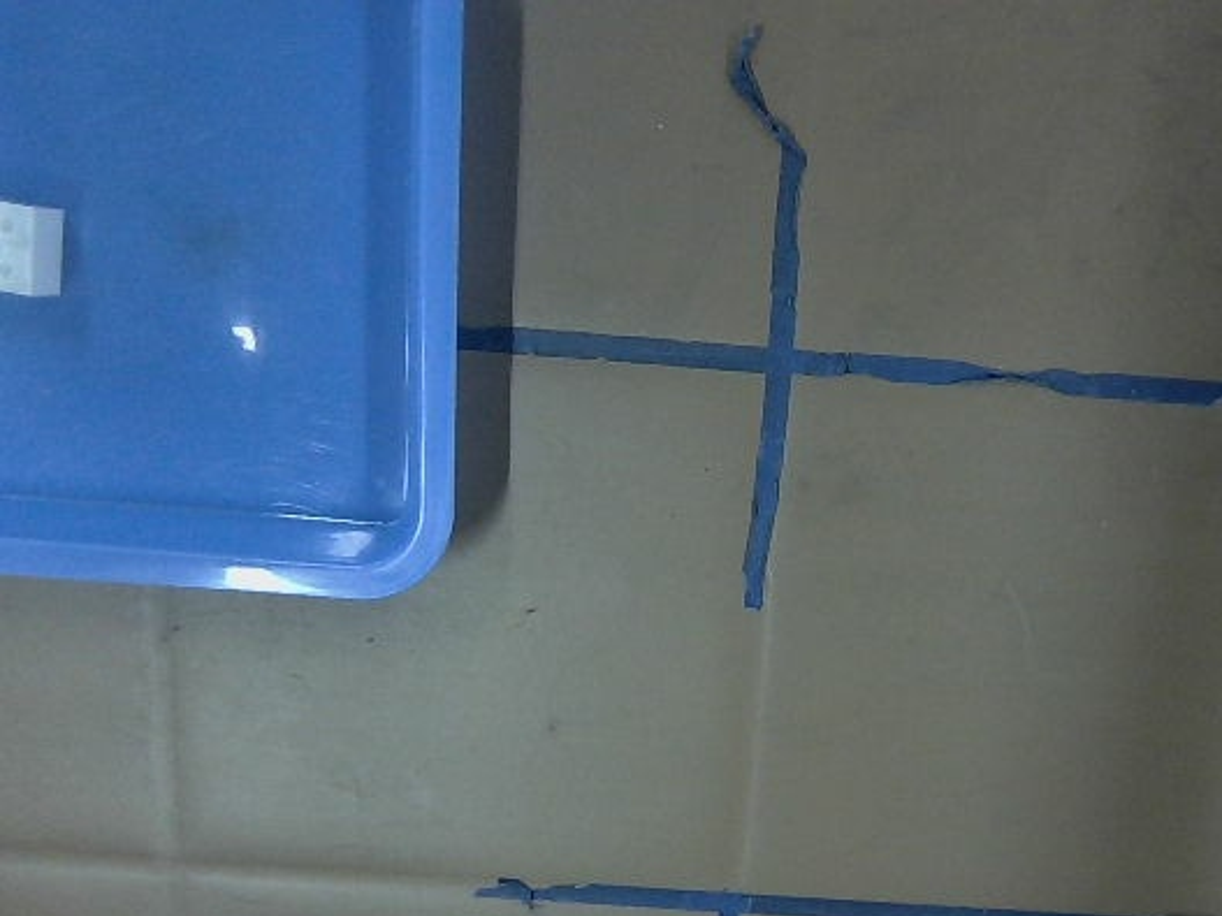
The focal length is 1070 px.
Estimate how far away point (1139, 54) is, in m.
0.391
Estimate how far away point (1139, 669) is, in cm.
44.9
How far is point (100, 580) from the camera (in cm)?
40.5
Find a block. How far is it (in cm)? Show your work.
Position in the image: (31, 249)
Edge pixels: (32, 205), (32, 295)
Size in pixels = 295 - 205 = 90 px
Actual size ~ 3.3 cm
Distance = focal length * actual size / size in pixels = 1070 * 3.3 / 90 = 39.2 cm
